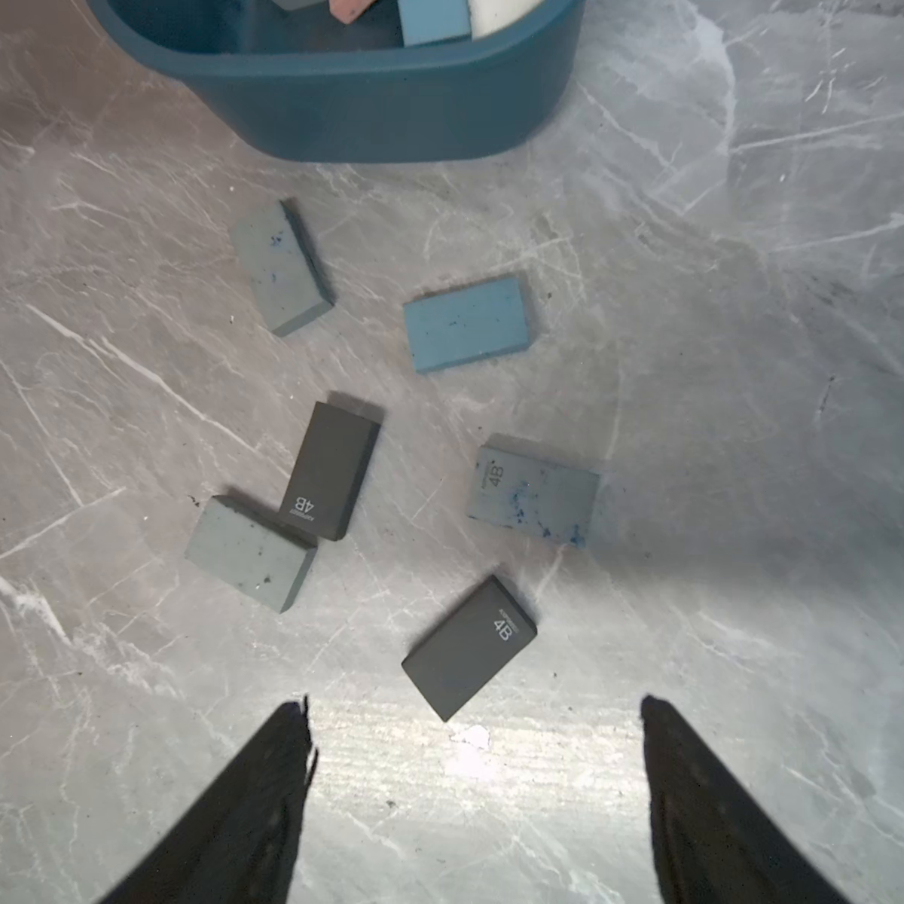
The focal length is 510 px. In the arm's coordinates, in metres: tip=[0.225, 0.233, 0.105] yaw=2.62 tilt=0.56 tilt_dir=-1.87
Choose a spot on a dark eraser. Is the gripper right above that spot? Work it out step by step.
Dark eraser: at (488, 629)
Spot straight below the gripper: (511, 618)
Offset right in the image ≈ -0.008 m
Offset up in the image ≈ -0.004 m
Image right, in the arm's axes = (cos(yaw), sin(yaw)) = (cos(2.62), sin(2.62)) = (-0.867, 0.498)
Image up, in the arm's axes = (-sin(yaw), cos(yaw)) = (-0.498, -0.867)
Move = offset right * image right + offset up * image up = -0.008 * (-0.867, 0.498) + (-0.004) * (-0.498, -0.867) = (0.009, -0.001) m
Target = tip + move = (0.225, 0.233) + (0.009, -0.001) = (0.234, 0.232) m
Length of the move = sqrt(0.009^2 + (-0.001)^2) = 0.009 m
Lined up (within 0.02 m)? 0.009 < 0.02, so yes
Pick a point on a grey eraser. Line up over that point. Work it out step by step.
Grey eraser: at (242, 548)
Spot straight below the gripper: (511, 618)
Offset right in the image ≈ -0.101 m
Offset up in the image ≈ 0.021 m
Image right, in the arm's axes = (cos(yaw), sin(yaw)) = (cos(2.62), sin(2.62)) = (-0.867, 0.498)
Image up, in the arm's axes = (-sin(yaw), cos(yaw)) = (-0.498, -0.867)
Move = offset right * image right + offset up * image up = -0.101 * (-0.867, 0.498) + 0.021 * (-0.498, -0.867) = (0.077, -0.069) m
Target = tip + move = (0.225, 0.233) + (0.077, -0.069) = (0.302, 0.164) m
Length of the move = sqrt(0.077^2 + (-0.069)^2) = 0.103 m
Lined up to begin with (within 0.02 m)? 0.103 >= 0.02, so no
